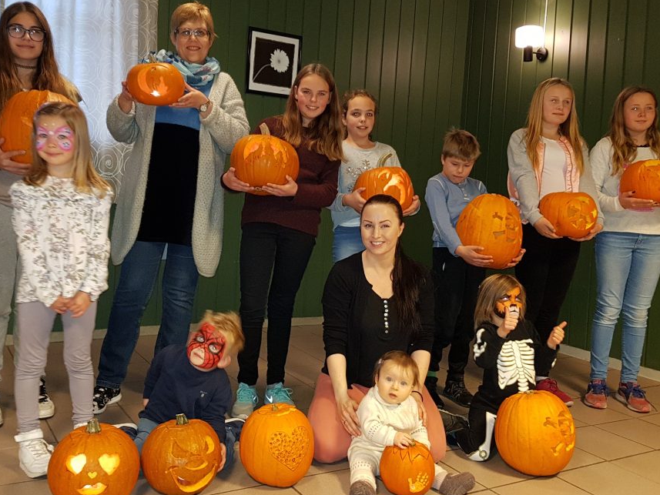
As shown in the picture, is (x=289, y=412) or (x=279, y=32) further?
(x=279, y=32)

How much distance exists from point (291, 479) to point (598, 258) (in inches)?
84.2

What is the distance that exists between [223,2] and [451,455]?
3.39 metres

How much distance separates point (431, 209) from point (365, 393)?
113 cm

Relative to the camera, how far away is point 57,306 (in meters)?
2.21

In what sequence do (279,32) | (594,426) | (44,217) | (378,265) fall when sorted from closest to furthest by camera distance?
1. (44,217)
2. (378,265)
3. (594,426)
4. (279,32)

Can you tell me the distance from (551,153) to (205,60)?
173 cm

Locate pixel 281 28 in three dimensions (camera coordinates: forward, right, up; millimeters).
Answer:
(4855, -350, 1582)

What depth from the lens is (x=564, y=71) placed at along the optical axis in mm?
4777

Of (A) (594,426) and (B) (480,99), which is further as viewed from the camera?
(B) (480,99)

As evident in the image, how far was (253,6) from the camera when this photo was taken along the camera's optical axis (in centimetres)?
472

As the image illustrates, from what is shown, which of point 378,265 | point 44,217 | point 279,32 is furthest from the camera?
point 279,32

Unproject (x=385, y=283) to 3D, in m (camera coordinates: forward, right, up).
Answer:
(2.63, 0.22, -0.14)

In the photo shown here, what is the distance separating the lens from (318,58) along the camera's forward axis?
199 inches

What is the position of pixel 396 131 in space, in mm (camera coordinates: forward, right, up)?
(5433, 532, 935)

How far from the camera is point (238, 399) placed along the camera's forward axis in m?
2.89

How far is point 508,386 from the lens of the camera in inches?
103

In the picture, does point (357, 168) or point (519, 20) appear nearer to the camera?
point (357, 168)

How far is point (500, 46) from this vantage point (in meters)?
5.35

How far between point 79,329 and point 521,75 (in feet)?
13.1

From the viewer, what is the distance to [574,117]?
3.36 m

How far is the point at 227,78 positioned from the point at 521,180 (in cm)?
150

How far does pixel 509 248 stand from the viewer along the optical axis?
3038mm
